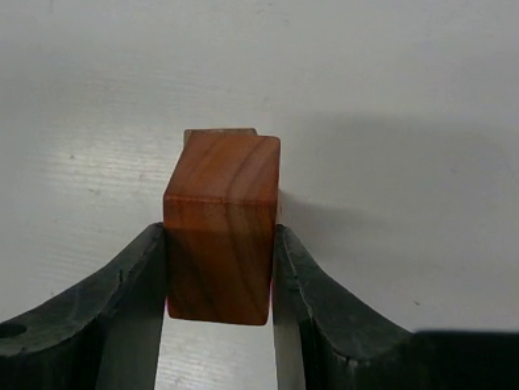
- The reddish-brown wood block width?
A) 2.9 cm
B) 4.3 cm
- A)
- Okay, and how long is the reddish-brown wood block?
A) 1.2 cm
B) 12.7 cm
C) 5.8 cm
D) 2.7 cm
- C)
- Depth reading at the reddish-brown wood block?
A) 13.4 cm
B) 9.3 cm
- A)
